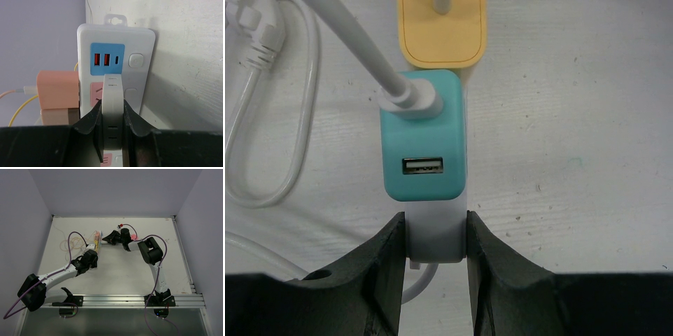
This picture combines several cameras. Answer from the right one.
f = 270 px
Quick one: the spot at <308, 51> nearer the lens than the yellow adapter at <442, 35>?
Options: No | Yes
No
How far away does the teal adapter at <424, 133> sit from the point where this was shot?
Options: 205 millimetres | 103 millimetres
103 millimetres
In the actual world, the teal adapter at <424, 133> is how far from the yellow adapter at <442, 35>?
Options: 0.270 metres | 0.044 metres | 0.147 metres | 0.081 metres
0.044 metres
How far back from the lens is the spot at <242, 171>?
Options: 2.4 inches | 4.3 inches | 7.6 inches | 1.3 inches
7.6 inches
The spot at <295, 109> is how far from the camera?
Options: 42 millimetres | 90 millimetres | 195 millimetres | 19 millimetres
195 millimetres
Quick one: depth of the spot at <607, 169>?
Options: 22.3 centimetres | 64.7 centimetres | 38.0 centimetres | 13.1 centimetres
22.3 centimetres
